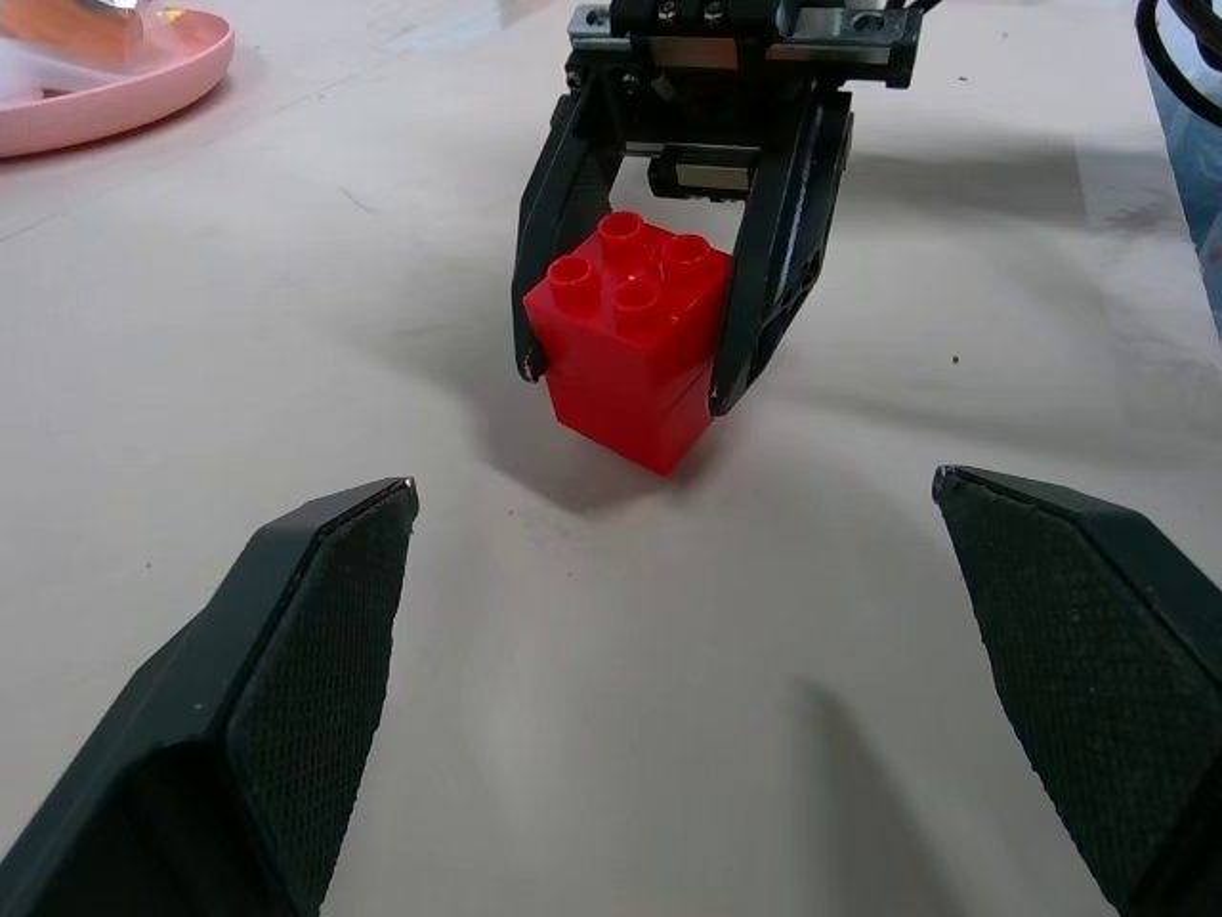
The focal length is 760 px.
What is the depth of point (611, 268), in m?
0.148
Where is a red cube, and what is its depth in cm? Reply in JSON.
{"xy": [627, 335], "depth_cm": 13.6}
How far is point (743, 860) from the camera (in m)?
0.105
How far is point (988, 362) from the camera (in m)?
0.192
